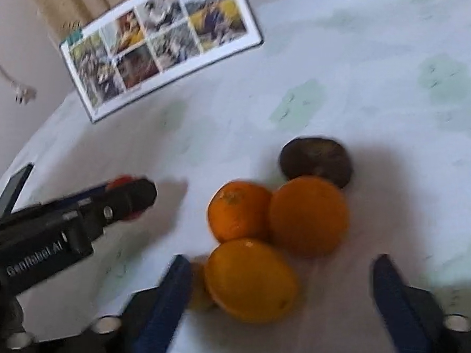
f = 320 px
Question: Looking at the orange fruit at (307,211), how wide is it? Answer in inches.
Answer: 1.5

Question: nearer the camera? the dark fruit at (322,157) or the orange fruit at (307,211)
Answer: orange fruit

